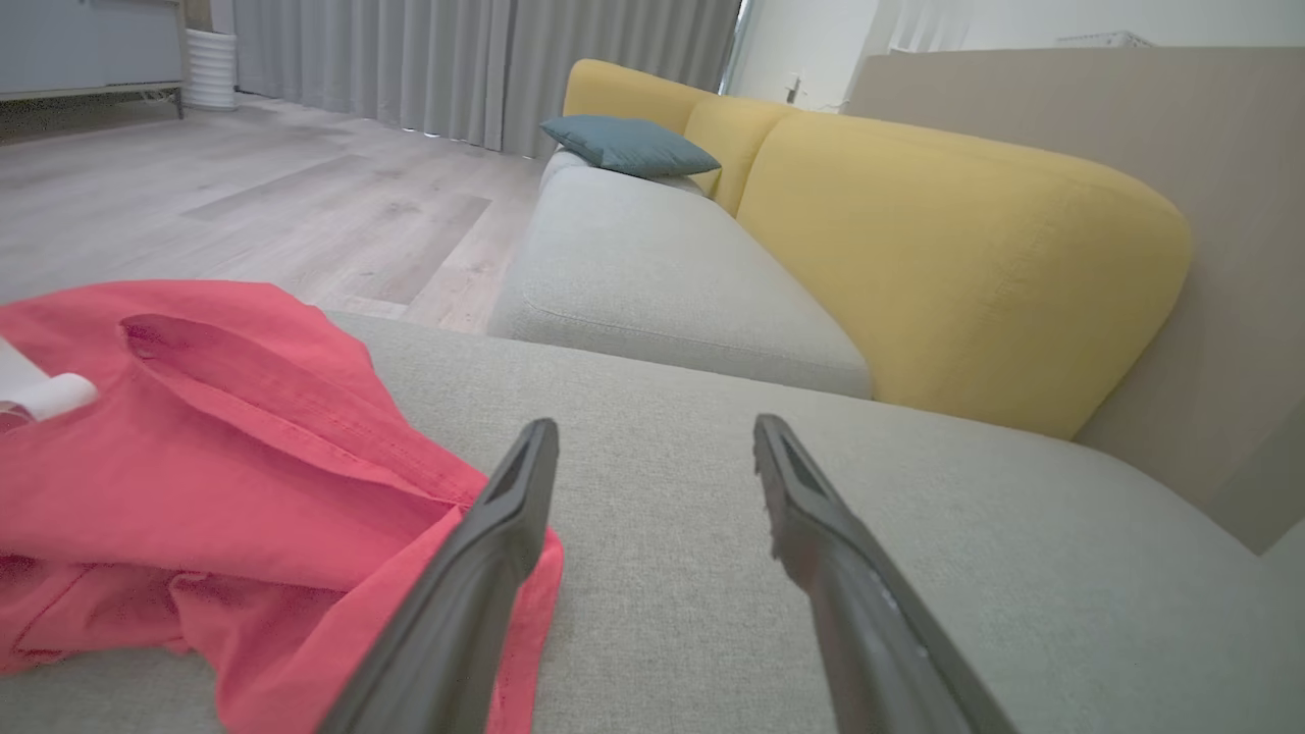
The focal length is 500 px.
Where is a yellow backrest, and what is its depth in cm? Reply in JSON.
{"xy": [985, 253], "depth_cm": 63.9}
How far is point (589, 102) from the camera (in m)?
2.54
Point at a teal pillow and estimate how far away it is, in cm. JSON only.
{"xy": [627, 146], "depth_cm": 158.1}
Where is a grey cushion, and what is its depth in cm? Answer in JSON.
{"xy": [645, 281], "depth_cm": 71.6}
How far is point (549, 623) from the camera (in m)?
0.22
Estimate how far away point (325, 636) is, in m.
0.17
